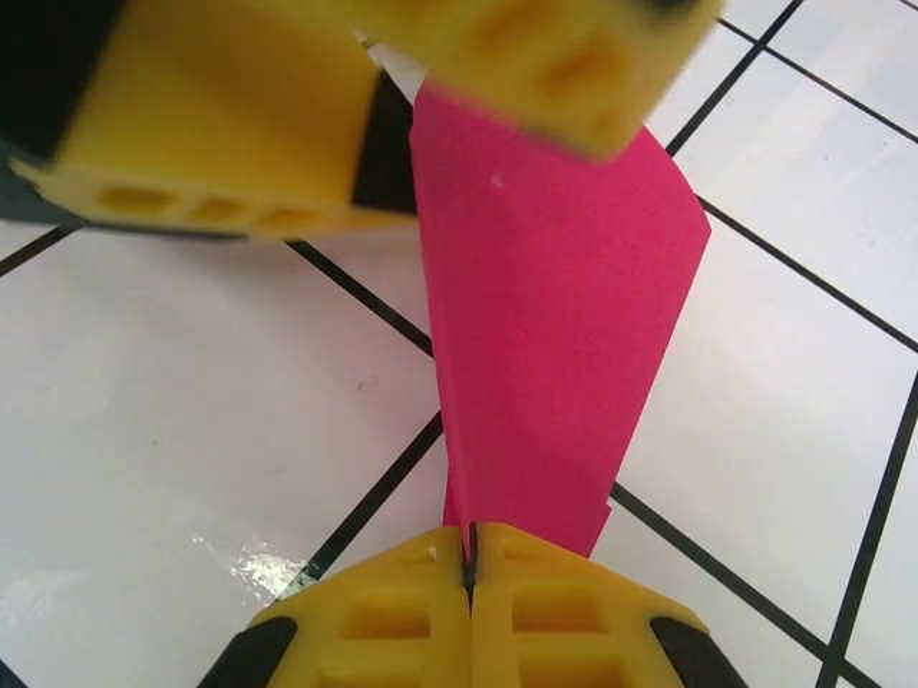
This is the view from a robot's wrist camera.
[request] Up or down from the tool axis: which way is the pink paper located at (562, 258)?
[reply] It's up in the gripper's frame.
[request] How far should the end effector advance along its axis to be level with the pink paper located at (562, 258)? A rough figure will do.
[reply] About 7 cm, forward only.
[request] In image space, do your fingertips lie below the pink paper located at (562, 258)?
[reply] Yes.
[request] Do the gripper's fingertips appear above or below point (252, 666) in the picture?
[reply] In the picture, the gripper's fingertips are above point (252, 666).
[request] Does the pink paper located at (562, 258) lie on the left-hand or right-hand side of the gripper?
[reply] Easy: right.
